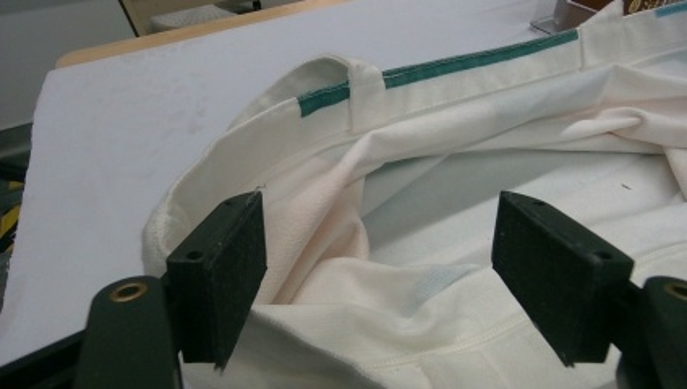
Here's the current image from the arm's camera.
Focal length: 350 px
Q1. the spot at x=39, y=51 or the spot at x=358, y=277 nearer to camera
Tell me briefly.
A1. The spot at x=358, y=277 is nearer.

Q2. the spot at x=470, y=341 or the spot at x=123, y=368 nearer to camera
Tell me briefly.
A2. The spot at x=123, y=368 is nearer.

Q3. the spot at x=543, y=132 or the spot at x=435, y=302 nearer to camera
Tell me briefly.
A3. The spot at x=435, y=302 is nearer.

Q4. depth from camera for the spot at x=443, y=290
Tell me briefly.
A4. The spot at x=443, y=290 sits about 0.153 m away.

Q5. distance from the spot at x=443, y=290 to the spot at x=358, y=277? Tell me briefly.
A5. Somewhere around 0.037 m.

